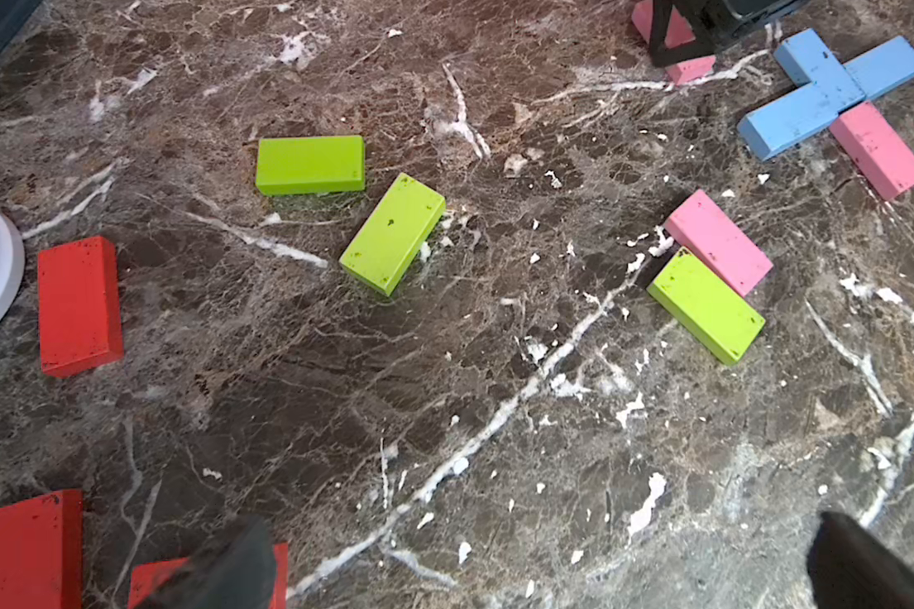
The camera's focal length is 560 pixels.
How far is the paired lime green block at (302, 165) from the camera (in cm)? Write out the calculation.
Actual span ≈ 5.9 cm
Endpoints: (257, 167), (363, 163)
Span in pixels = √((363 - 257)² + (167 - 163)²) = 106 px
Depth = focal length · actual span / span in pixels = 560 · 5.9 / 106 = 31.2 cm
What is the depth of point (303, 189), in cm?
31.9
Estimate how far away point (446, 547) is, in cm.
26.8
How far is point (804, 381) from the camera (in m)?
0.32
